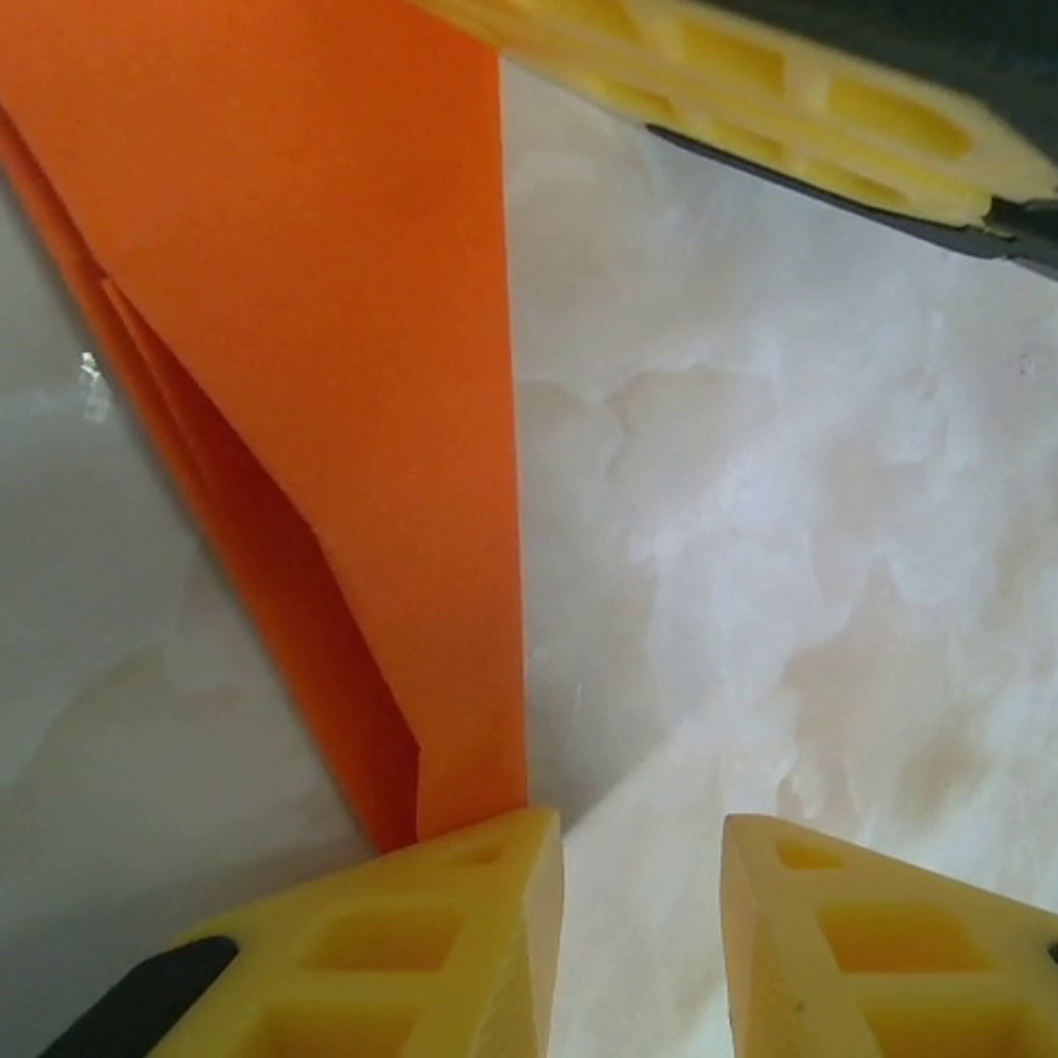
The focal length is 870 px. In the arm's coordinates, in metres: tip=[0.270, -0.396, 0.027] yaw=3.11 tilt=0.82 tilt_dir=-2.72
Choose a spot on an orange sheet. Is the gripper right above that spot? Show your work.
Orange sheet: pixel (258, 181)
Where the gripper would land: (574, 818)
Offset right in the picture: about -0.033 m
Offset up in the picture: about 0.066 m
Picture right, in the arm's axes = (cos(yaw), sin(yaw)) = (cos(3.11), sin(3.11)) = (-1.000, 0.032)
Picture up, in the arm's axes = (-sin(yaw), cos(yaw)) = (-0.032, -1.000)
Move = offset right * picture right + offset up * picture up = -0.033 * (-1.000, 0.032) + 0.066 * (-0.032, -1.000) = (0.031, -0.067) m
New position = tip + move = (0.270, -0.396) + (0.031, -0.067) = (0.301, -0.463) m
Distance to move = sqrt(0.031^2 + (-0.067)^2) = 0.074 m
Lined up (within 0.02 m)? 0.074 >= 0.02, so no
